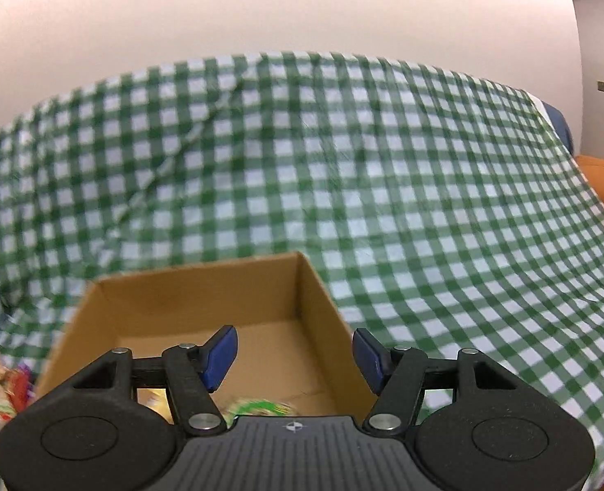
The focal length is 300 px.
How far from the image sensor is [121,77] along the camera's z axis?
49.1 centimetres

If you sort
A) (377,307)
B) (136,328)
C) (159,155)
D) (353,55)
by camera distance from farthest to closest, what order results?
(353,55)
(159,155)
(377,307)
(136,328)

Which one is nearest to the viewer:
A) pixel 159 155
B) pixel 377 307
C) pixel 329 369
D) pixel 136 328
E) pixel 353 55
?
pixel 329 369

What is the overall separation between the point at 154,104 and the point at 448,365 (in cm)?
63.6

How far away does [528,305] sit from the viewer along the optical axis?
0.445 m

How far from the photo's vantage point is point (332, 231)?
21.90 inches

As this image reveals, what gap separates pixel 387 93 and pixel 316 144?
0.224 m

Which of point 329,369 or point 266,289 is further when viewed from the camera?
point 266,289

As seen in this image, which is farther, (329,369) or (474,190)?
(474,190)

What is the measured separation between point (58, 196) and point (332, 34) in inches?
30.46

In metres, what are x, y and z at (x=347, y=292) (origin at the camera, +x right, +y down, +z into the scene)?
(0.077, 0.079, 0.504)

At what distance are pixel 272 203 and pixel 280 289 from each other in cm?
20.8

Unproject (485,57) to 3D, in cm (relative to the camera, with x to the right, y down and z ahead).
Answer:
(67.0, -69.4, 80.6)

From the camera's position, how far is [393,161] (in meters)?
0.602

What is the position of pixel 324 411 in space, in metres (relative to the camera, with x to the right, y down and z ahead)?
(0.024, 0.170, 0.281)

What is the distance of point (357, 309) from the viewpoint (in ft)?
1.545

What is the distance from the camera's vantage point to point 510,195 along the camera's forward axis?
2.065 ft

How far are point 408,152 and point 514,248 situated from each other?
1.071 ft

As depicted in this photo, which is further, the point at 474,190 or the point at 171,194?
the point at 474,190

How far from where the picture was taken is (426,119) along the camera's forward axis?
63.0 centimetres

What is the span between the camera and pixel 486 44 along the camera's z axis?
786 mm

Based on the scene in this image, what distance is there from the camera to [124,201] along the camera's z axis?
0.526 m

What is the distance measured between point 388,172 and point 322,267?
0.245 metres
